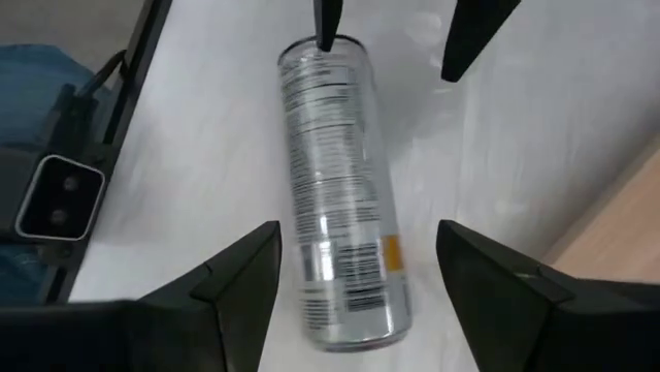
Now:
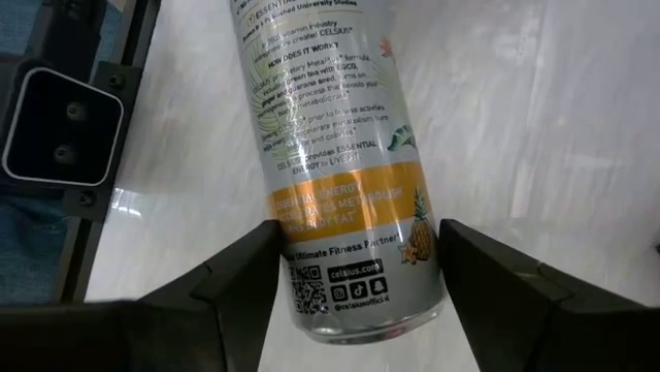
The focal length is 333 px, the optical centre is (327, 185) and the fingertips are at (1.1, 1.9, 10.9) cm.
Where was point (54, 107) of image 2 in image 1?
[56, 182]
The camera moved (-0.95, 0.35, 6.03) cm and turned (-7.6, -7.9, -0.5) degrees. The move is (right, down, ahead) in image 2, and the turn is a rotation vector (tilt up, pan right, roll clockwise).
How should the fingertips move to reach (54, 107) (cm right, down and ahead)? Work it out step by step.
Same point in image 1: (56, 182)
Lens distortion: small
Corrected for the turn = (56, 182) rotated by (7.6, 7.9, 0.5) degrees = (123, 138)
Shift in x = 123 − 54 = 69 px
Pixels from centre = 123 − 327 = -204 px
Depth = (focal length × move right − pixels from centre × move ahead) ÷ shift = (333 × (-0.95) − (-204) × 6.03) ÷ 69 = (-316.35 − (-1230.12)) ÷ 69 = 913.77 ÷ 69 = 13.2 cm
Right of the camera ≈ -11.0 cm
Down from the camera ≈ -3.1 cm
Offset = (right, down, depth) − fingertips = (-11.0, -3.1, 13.2) − (1.1, 1.9, 10.9) = (-12.1, -5.0, 2.3) cm
Between the fingers? no
